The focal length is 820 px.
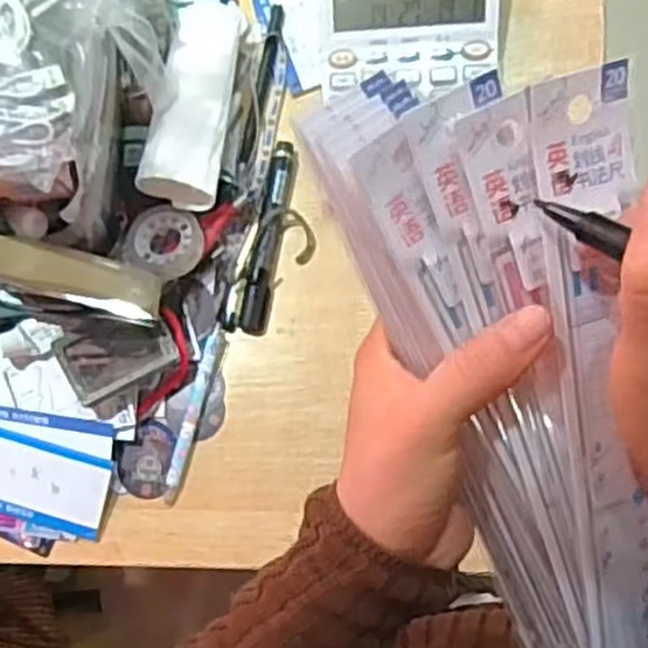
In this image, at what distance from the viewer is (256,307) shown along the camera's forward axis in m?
0.608

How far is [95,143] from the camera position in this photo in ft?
1.788

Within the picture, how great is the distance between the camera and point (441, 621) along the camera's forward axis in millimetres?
415

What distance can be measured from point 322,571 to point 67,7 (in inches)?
13.68

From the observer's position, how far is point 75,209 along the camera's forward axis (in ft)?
1.760

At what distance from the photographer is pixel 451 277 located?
0.910ft

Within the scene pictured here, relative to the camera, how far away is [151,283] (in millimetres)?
559

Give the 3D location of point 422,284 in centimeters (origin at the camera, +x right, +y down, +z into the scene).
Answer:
(3.1, -1.1, 27.6)

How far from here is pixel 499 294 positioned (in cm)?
28.1

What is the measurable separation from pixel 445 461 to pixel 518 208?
0.277 feet

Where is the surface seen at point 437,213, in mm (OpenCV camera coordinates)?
(35, -33, 273)

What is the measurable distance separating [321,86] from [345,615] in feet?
1.392

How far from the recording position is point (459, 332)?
28.1cm

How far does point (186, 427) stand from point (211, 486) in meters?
0.046

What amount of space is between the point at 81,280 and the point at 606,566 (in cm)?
36.5

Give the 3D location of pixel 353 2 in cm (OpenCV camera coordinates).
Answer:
(1.8, -21.6, 61.8)

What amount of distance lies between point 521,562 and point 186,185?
1.166 ft

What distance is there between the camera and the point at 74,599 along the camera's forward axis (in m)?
1.301
